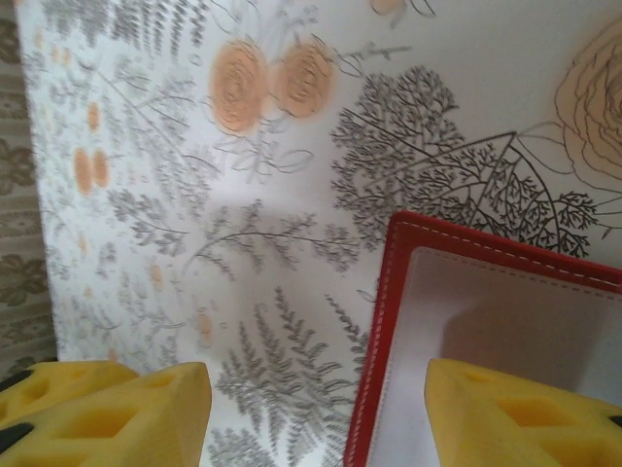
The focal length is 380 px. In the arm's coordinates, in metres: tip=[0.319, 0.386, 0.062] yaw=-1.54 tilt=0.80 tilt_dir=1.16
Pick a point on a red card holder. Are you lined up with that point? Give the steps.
Red card holder: at (469, 296)
Going straight down, the gripper lands at: (407, 328)
Error right in the picture ≈ 0.019 m
Error up in the picture ≈ 0.014 m
Picture right, in the arm's axes = (cos(yaw), sin(yaw)) = (cos(-1.54), sin(-1.54)) = (0.031, -1.000)
Picture up, in the arm's axes = (-sin(yaw), cos(yaw)) = (1.000, 0.031)
Move = error right × picture right + error up × picture up = 0.019 × (0.031, -1.000) + 0.014 × (1.000, 0.031) = (0.015, -0.019) m
Target = tip + move = (0.319, 0.386) + (0.015, -0.019) = (0.334, 0.367) m
Distance to move = √(0.015² + (-0.019)²) = 0.024 m
Lined up (within 0.02 m)? 0.024 ≥ 0.02, so no
